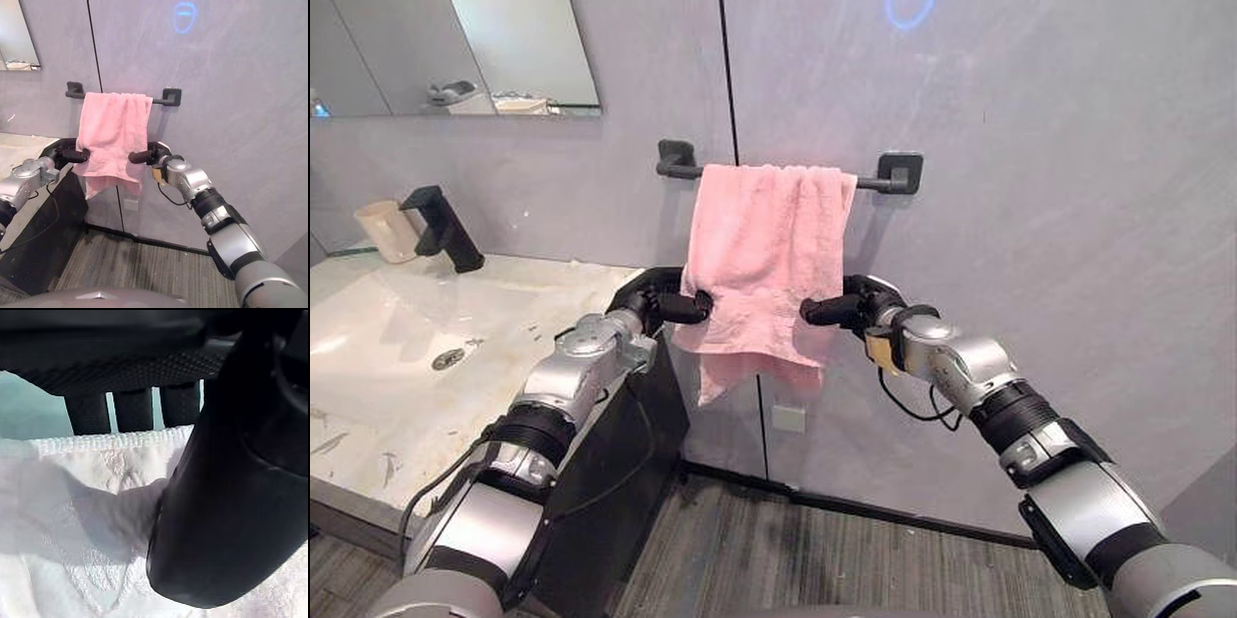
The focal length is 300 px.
[INFO] farther item, the surface at (x=297, y=539) vs the surface at (x=156, y=449): surface at (x=156, y=449)
[INFO] d(the surface at (x=213, y=454), the surface at (x=297, y=539)) (cm): 2.7
[INFO] depth to the surface at (x=213, y=454) (cm): 5.8
[INFO] farthest of the surface at (x=200, y=583) and the surface at (x=299, y=446): surface at (x=200, y=583)
